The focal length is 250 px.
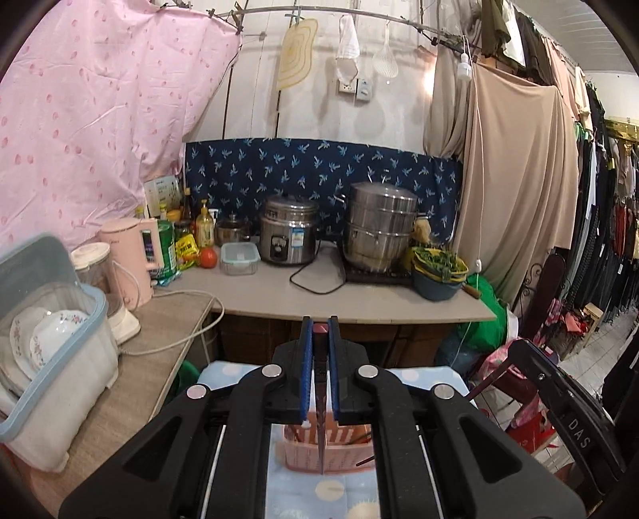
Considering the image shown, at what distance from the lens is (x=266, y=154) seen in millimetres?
1076

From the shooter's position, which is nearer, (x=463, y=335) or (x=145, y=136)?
(x=145, y=136)

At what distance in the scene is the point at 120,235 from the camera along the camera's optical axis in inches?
19.29

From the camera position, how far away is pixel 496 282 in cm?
124.2

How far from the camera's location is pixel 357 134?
116.0cm

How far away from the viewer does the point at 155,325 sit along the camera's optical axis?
530 mm

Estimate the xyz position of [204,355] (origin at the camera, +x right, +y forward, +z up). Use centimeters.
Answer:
(-40.7, 74.8, -33.9)

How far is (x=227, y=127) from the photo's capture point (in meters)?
1.09

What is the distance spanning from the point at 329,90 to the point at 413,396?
1349 mm

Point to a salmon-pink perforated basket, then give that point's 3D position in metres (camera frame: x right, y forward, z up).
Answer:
(344,455), at (0.036, 0.279, -0.295)

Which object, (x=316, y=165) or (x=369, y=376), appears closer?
(x=369, y=376)

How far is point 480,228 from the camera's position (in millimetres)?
1050

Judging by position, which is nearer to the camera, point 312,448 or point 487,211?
point 312,448

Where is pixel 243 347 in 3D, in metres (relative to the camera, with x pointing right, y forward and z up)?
(-0.313, 0.916, -0.362)

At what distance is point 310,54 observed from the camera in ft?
2.46

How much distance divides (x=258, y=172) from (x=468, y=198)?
3.463 feet

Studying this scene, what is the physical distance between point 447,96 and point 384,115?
0.38 m
